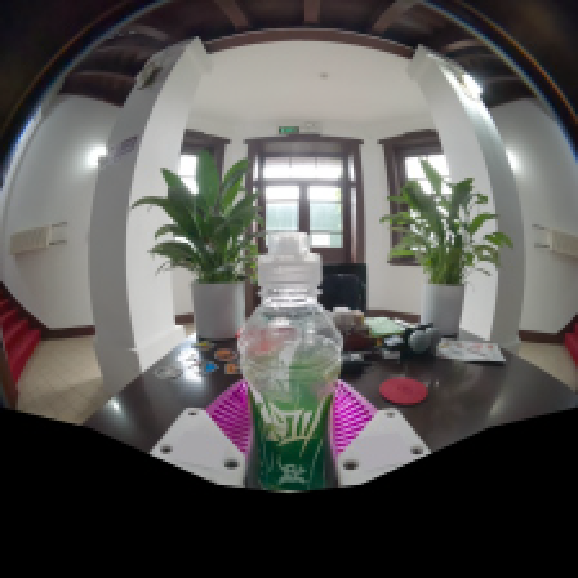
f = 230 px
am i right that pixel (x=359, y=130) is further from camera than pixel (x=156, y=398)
Yes
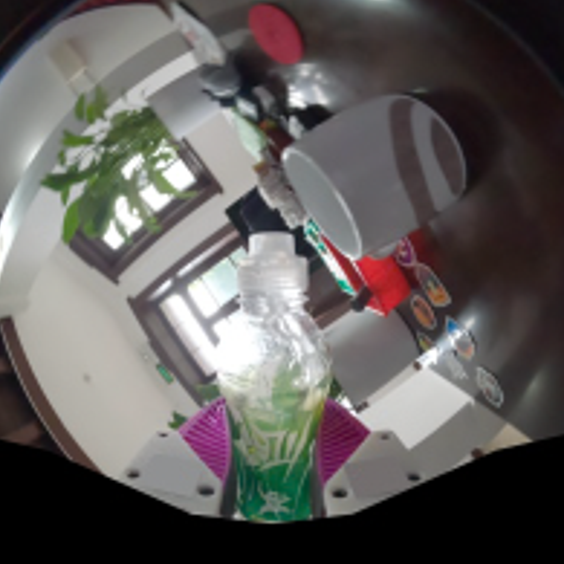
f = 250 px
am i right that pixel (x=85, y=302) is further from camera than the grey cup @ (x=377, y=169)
Yes
